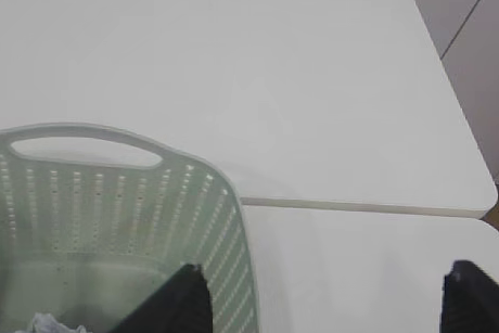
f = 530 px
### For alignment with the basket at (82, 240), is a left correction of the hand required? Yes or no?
Yes

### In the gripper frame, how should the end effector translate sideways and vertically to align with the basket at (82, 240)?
Left: 13.6 cm; down: 9.3 cm

